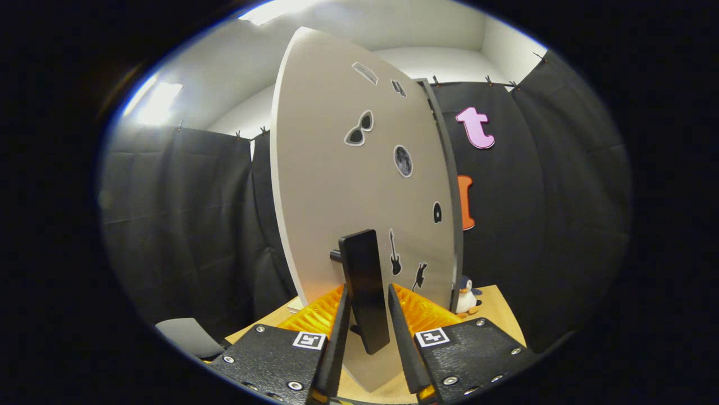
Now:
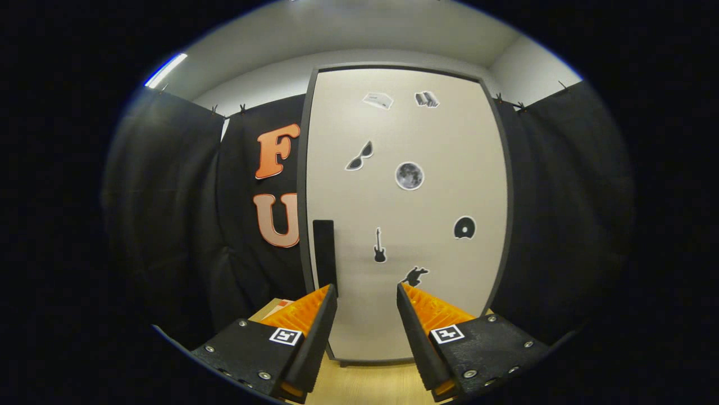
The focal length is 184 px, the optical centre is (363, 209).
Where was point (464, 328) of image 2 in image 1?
on the gripper
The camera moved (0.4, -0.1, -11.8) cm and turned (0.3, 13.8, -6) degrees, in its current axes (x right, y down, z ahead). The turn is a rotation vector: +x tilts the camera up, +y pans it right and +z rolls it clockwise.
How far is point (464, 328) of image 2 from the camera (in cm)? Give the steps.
Match in image 1: it moves with the camera, so can't triangulate
Depth ≈ 6.1 cm
